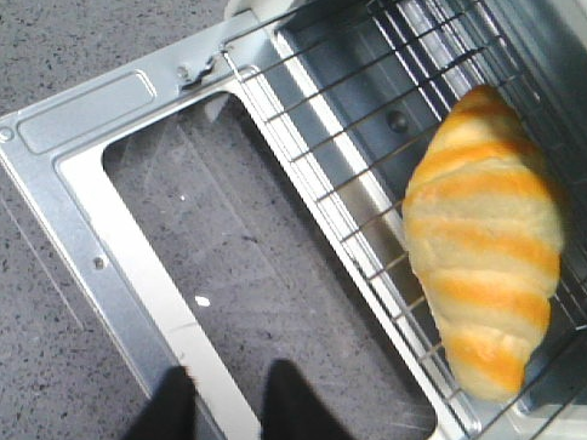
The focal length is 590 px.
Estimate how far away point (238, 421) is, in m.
0.285
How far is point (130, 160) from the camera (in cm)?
33.4
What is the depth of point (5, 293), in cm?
29.3
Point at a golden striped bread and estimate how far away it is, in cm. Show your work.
Pixel: (483, 222)
Endpoints: (444, 120), (532, 351)
Size in pixels = sqrt((532 - 444)^2 + (351 - 120)^2) = 247 px
Physical size ≈ 11.3 cm
Depth = focal length * physical size / size in pixels = 590 * 11.3 / 247 = 27.0 cm
